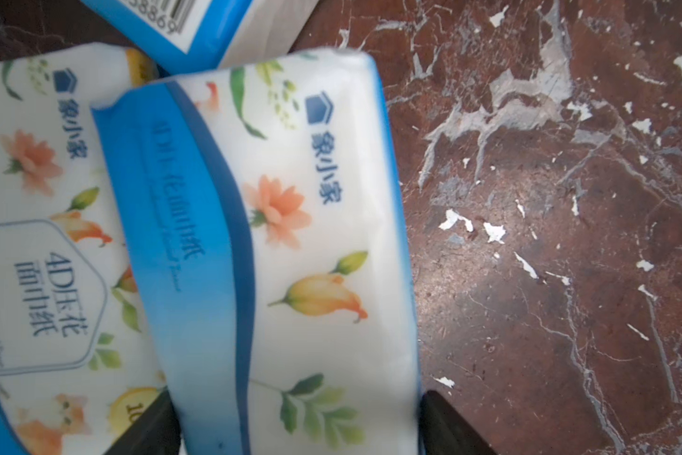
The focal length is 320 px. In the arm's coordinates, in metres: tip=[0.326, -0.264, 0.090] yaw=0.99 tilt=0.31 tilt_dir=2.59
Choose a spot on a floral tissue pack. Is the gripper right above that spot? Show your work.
Floral tissue pack: pixel (295, 242)
Where the gripper would land: (305, 407)
Error right in the image ≈ -0.002 m
Error up in the image ≈ 0.051 m
Image right, in the arm's axes = (cos(yaw), sin(yaw)) = (cos(0.99), sin(0.99)) = (0.549, 0.836)
Image up, in the arm's axes = (-sin(yaw), cos(yaw)) = (-0.836, 0.549)
Move = error right × image right + error up × image up = -0.002 × (0.549, 0.836) + 0.051 × (-0.836, 0.549) = (-0.044, 0.026) m
Target = tip + move = (0.326, -0.264) + (-0.044, 0.026) = (0.282, -0.238) m
Length of the move = √((-0.044)² + 0.026²) = 0.051 m
Lined up (within 0.02 m)? 0.051 ≥ 0.02, so no
